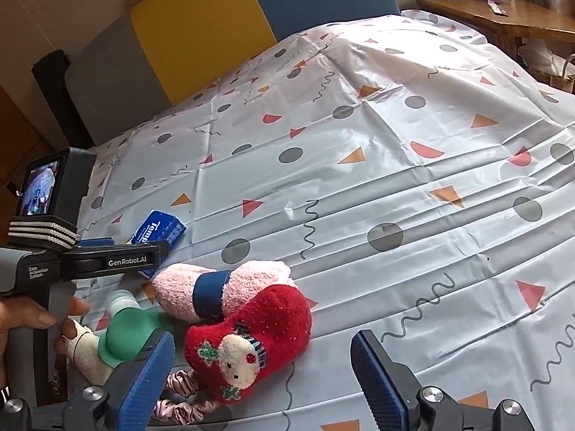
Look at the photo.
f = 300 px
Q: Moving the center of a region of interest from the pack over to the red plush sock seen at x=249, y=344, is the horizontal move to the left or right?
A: right
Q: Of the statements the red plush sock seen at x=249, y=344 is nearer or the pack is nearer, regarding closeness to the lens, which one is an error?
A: the pack is nearer
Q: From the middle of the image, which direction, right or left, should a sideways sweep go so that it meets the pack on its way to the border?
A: left
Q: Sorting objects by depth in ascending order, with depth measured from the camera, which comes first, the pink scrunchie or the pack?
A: the pink scrunchie
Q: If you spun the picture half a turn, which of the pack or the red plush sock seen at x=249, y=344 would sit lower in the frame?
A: the pack
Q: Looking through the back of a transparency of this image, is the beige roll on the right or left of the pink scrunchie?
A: right
